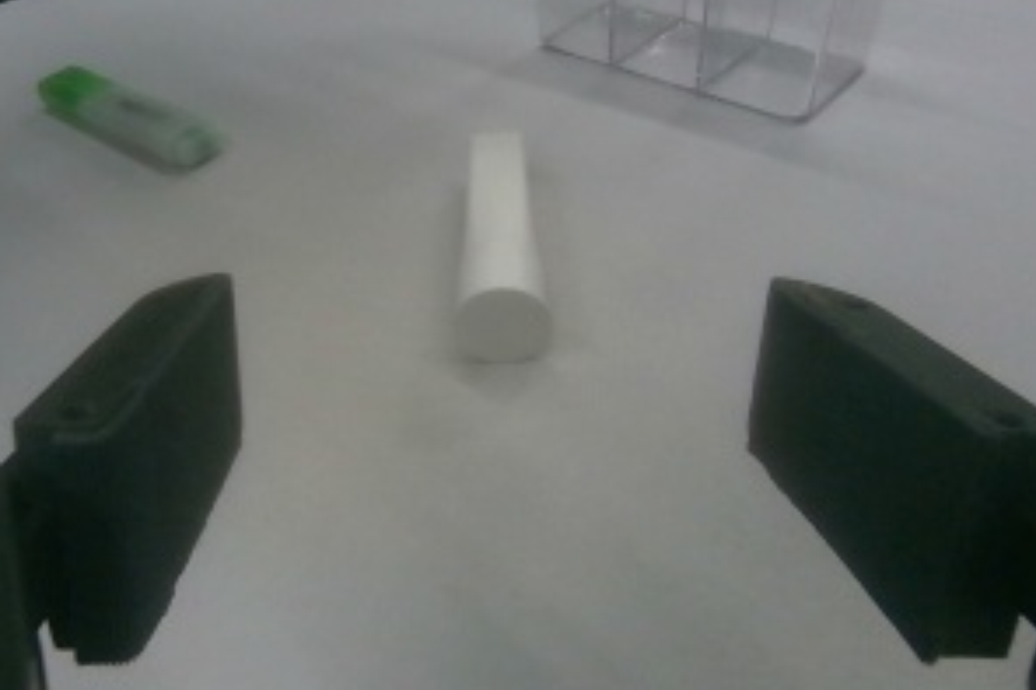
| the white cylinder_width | 20 mm. |
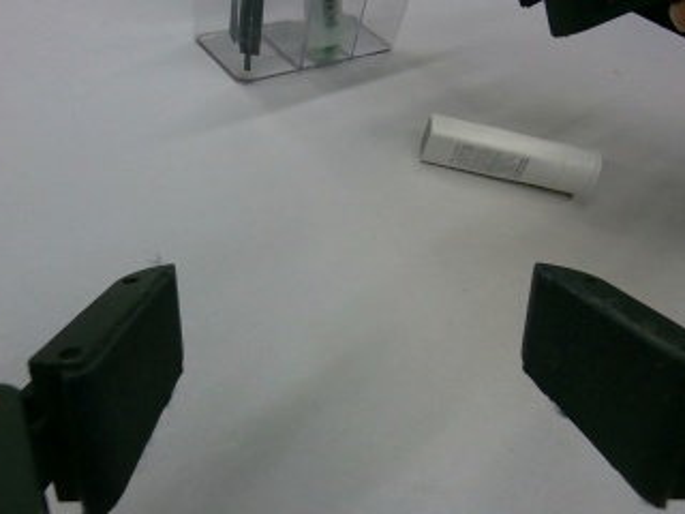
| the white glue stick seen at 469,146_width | 23 mm. |
